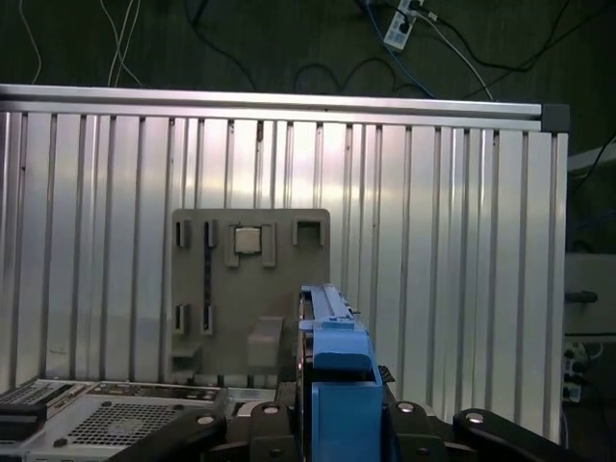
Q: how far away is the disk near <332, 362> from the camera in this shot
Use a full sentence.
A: Relative to the camera, the disk near <332, 362> sits at a depth of 117mm.
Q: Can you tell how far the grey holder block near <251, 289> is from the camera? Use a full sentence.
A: From the lens, the grey holder block near <251, 289> is about 500mm away.
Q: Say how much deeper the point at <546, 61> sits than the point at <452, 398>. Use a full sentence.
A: From the viewpoint, the point at <546, 61> is farther than the point at <452, 398> by approximately 864mm.
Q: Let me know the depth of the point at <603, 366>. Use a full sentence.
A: The point at <603, 366> is at a depth of 1315mm.
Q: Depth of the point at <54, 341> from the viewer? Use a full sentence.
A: Looking through the camera, the point at <54, 341> is about 505mm away.
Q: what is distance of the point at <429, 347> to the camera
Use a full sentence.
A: Measured from the camera, the point at <429, 347> is 508mm away.
